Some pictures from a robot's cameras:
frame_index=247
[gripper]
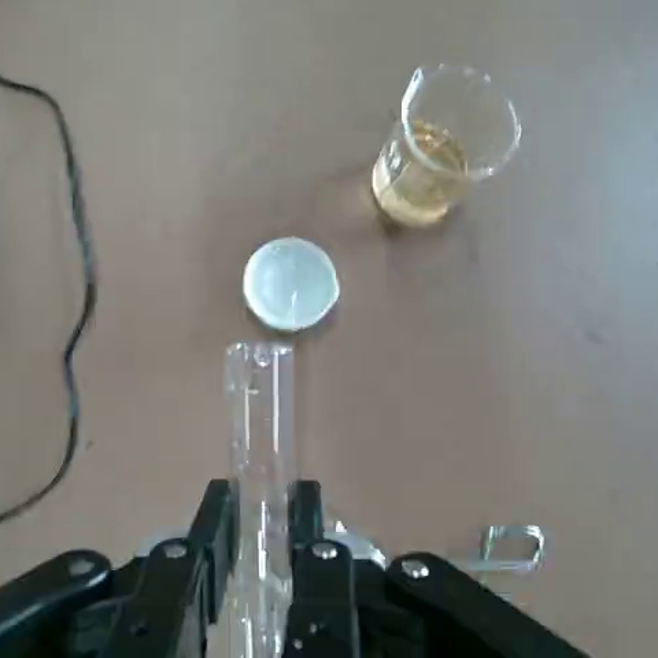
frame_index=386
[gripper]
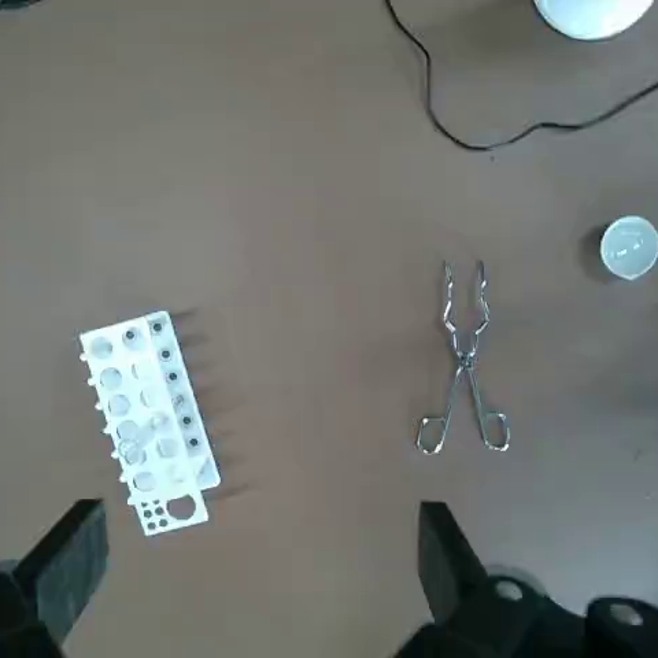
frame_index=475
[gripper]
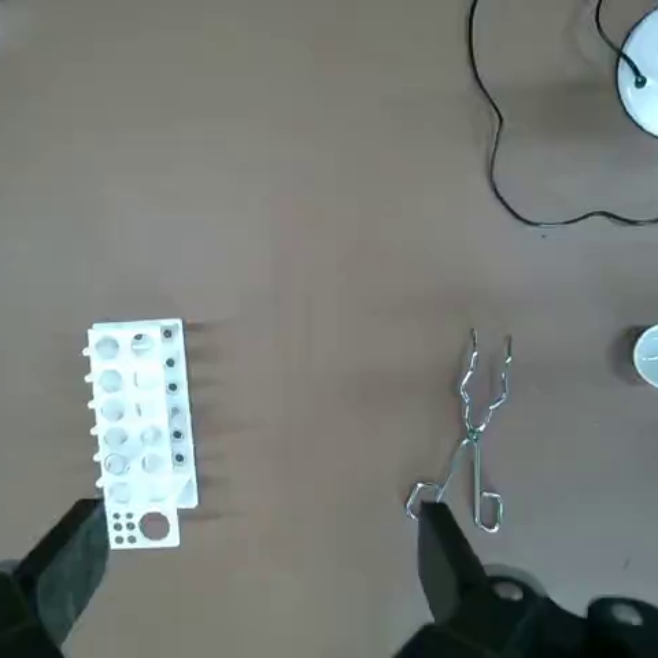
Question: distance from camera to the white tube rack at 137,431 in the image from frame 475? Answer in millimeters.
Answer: 517 millimetres

